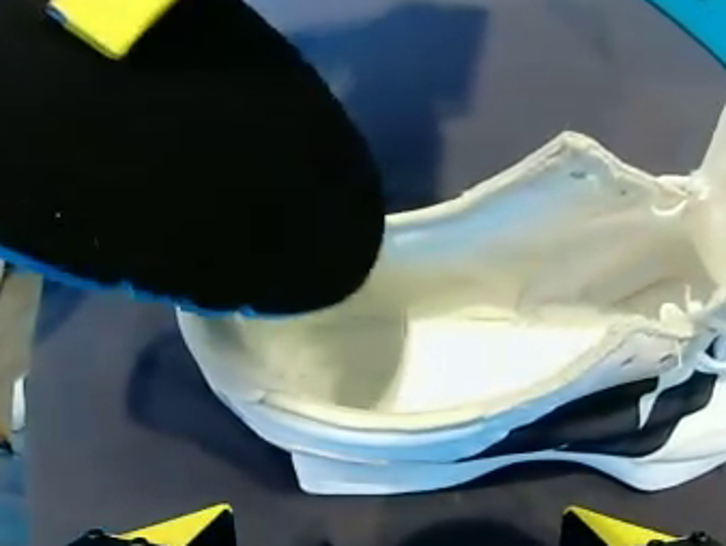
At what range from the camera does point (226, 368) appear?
109 millimetres

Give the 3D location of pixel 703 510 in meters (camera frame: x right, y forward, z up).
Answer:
(0.157, 0.142, -0.103)

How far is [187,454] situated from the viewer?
8.24 inches

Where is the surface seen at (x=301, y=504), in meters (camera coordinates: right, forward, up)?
(-0.030, 0.186, -0.104)

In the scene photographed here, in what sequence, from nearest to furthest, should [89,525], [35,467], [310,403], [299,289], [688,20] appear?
[299,289]
[310,403]
[89,525]
[35,467]
[688,20]

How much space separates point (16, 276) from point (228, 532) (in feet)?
6.854

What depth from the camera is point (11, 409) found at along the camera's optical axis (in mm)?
762

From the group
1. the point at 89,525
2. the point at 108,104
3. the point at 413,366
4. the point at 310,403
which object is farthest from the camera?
the point at 89,525

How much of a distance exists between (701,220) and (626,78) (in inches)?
10.28

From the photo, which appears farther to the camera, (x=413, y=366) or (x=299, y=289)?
(x=413, y=366)

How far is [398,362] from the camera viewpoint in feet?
0.540

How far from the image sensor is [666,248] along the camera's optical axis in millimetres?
127

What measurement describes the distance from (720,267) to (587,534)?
0.291ft

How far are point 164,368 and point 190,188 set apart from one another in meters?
0.192

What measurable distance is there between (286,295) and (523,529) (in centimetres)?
14.9

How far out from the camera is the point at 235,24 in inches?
3.75

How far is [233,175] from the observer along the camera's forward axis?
0.088 m

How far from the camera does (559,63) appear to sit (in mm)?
320

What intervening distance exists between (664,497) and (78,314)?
0.372m

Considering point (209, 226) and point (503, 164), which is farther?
point (503, 164)

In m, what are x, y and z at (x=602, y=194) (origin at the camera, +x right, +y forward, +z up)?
(0.070, 0.120, 0.026)

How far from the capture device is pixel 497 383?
15.7cm

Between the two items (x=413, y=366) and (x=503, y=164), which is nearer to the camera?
(x=413, y=366)
